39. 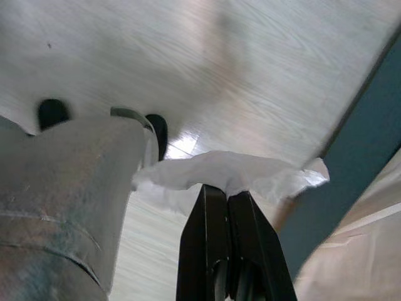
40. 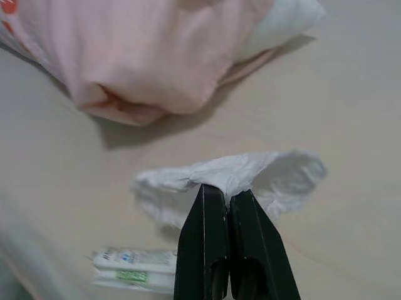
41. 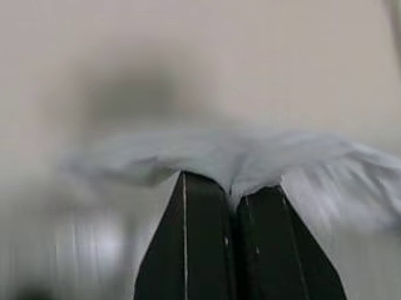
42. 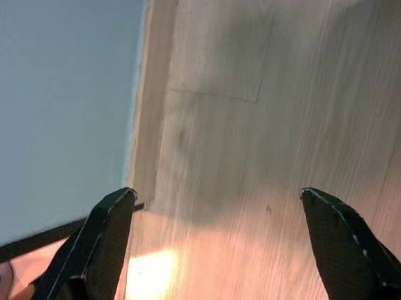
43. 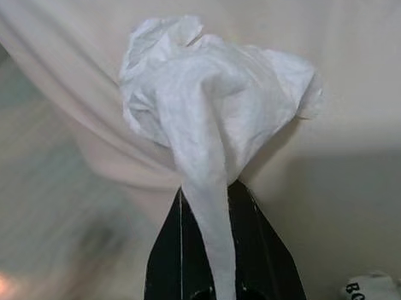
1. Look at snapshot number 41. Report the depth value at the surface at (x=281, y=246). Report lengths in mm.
78 mm
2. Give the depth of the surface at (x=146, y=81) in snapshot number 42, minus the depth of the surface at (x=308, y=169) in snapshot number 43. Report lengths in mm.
342 mm
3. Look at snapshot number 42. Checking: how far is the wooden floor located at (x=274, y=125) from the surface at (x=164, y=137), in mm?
191 mm
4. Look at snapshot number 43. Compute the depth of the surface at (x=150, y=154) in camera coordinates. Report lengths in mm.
117 mm
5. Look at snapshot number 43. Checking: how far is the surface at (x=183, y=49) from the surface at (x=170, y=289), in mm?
68 mm
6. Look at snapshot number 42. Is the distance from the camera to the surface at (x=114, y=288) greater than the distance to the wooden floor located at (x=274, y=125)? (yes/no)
no
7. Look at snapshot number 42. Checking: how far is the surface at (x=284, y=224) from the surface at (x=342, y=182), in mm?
100 mm
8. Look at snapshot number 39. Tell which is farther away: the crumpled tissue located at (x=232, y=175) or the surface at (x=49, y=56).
the surface at (x=49, y=56)
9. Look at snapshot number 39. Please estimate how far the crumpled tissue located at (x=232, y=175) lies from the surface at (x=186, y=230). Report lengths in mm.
32 mm
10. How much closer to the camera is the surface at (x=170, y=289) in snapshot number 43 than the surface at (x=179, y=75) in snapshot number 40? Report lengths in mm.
168 mm
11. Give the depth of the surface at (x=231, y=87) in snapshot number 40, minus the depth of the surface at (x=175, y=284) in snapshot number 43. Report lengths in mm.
292 mm
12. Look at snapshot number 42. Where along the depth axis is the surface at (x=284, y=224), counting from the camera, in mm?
410 mm
